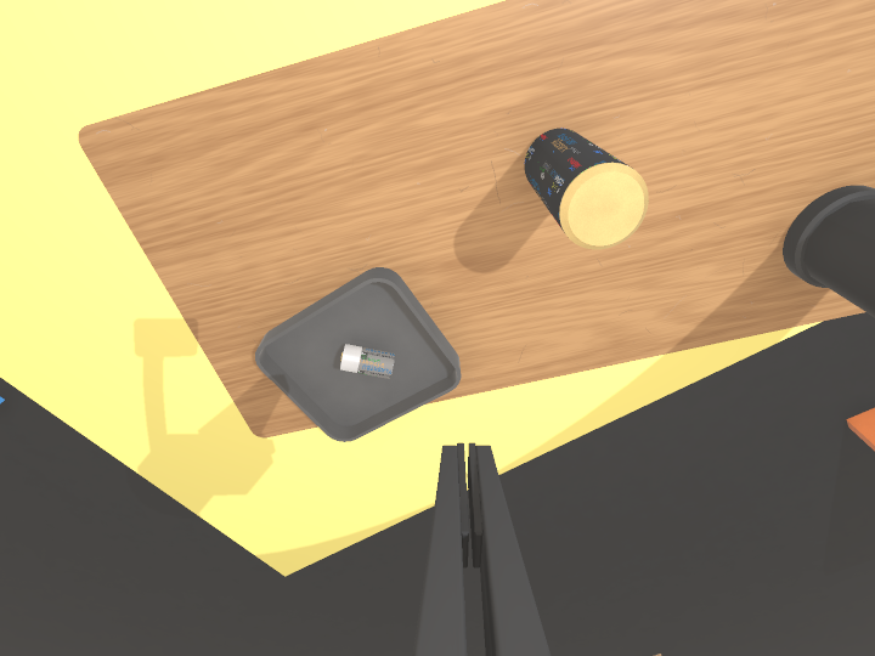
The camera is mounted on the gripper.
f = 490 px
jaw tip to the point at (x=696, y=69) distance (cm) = 38
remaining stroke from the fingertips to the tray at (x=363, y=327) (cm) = 30
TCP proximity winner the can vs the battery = can
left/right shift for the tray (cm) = left 8
